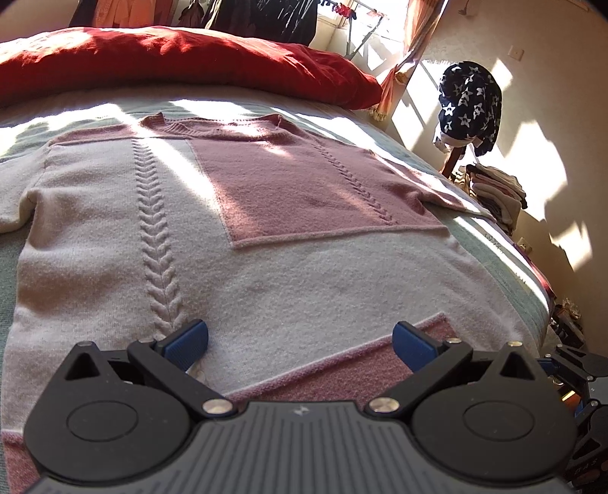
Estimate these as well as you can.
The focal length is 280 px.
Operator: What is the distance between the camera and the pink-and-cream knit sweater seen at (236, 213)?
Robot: Looks like 9 inches.
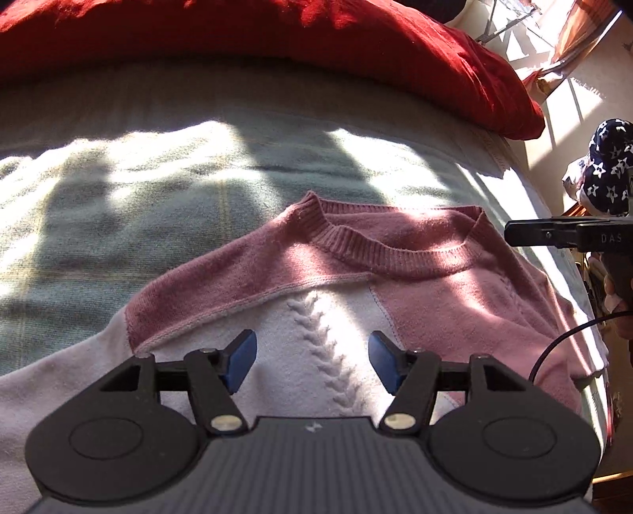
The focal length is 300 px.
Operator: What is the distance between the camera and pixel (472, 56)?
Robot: Looks like 20 inches.
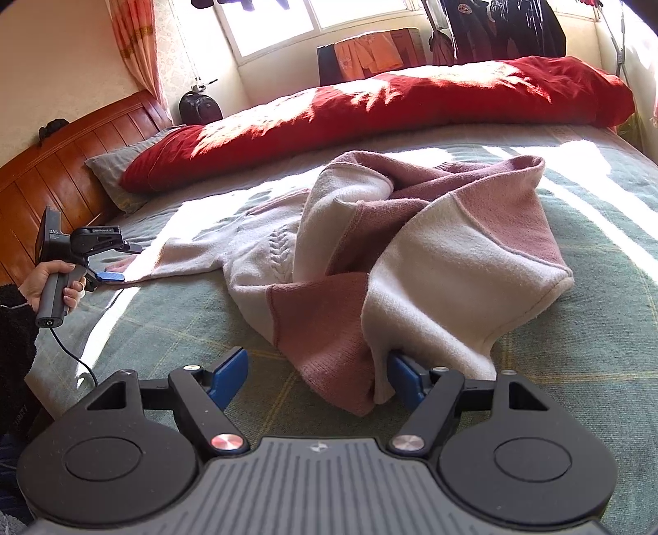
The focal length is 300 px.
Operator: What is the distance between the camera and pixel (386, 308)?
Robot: Looks like 5 inches.
